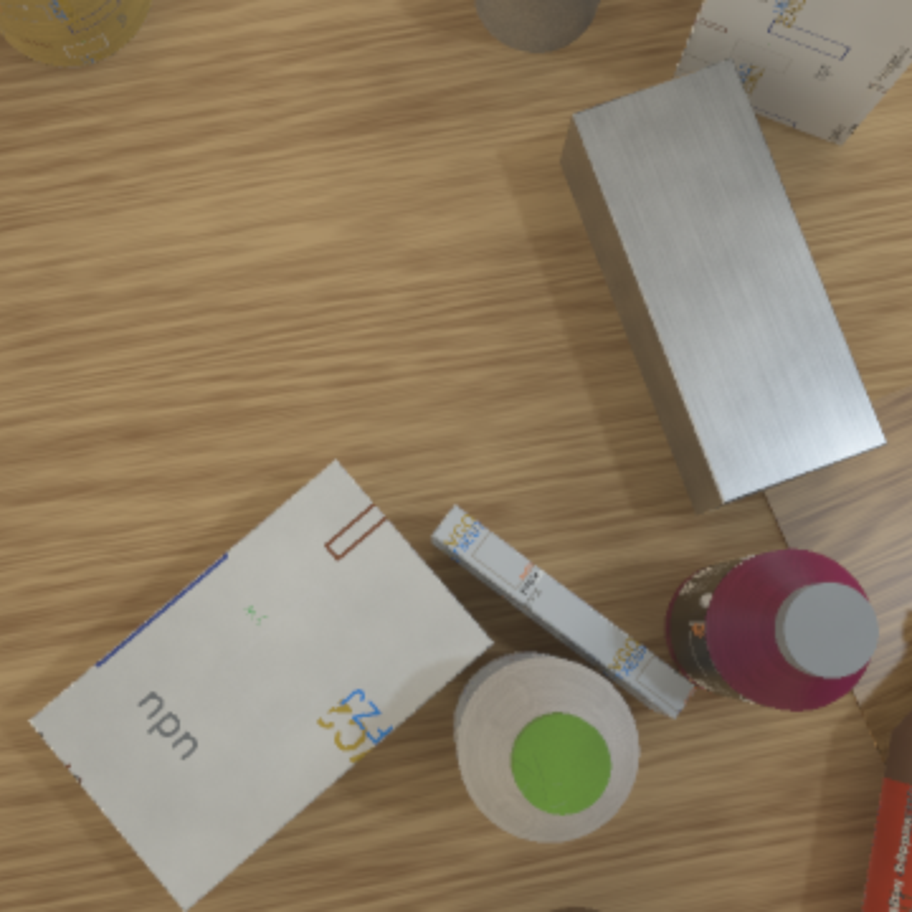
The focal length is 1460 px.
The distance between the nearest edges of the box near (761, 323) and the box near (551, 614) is 0.062 m.
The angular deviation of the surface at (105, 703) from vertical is 90°.
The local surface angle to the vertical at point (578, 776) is 90°.
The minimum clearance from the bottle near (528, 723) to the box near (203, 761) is 0.006 m.
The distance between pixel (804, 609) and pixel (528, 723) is 0.095 m.
